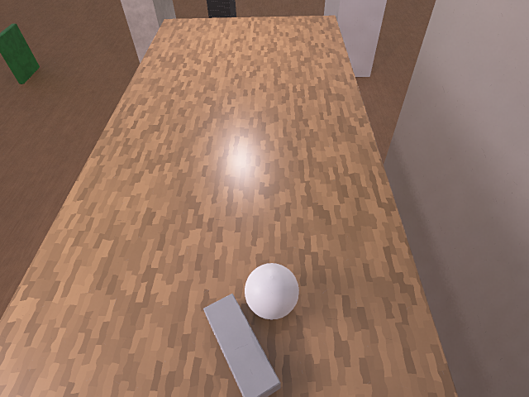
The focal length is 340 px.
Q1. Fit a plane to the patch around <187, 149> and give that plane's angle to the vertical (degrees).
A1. 90

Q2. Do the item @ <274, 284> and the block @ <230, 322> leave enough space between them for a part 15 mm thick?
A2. no

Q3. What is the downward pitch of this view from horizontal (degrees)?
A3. 48

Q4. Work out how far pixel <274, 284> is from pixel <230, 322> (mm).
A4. 72

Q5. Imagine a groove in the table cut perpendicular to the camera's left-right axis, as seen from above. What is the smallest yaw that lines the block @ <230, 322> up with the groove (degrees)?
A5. 28

